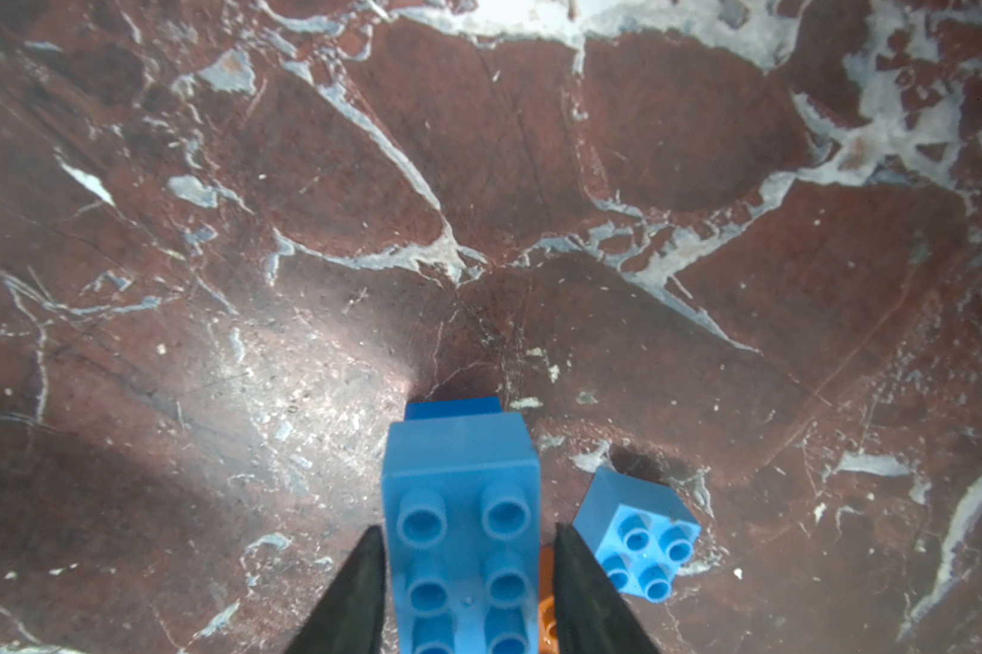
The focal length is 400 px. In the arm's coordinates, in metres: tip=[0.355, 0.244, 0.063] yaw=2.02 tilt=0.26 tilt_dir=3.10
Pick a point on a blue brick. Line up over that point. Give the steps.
Blue brick: pixel (638, 527)
Spot straight below the gripper: (470, 546)
Error right in the picture ≈ 0.060 m
Error up in the picture ≈ -0.023 m, after correcting for the viewing angle (in raw pixels, the point is above the landing spot)
Picture right, in the arm's axes = (cos(yaw), sin(yaw)) = (cos(2.02), sin(2.02)) = (-0.434, 0.901)
Picture up, in the arm's axes = (-sin(yaw), cos(yaw)) = (-0.901, -0.434)
Move = error right × picture right + error up × picture up = 0.060 × (-0.434, 0.901) + (-0.023) × (-0.901, -0.434) = (-0.005, 0.064) m
Target = tip + move = (0.355, 0.244) + (-0.005, 0.064) = (0.350, 0.308) m
Distance to move = √((-0.005)² + 0.064²) = 0.064 m
Lined up already (within 0.02 m)? 0.064 ≥ 0.02, so no
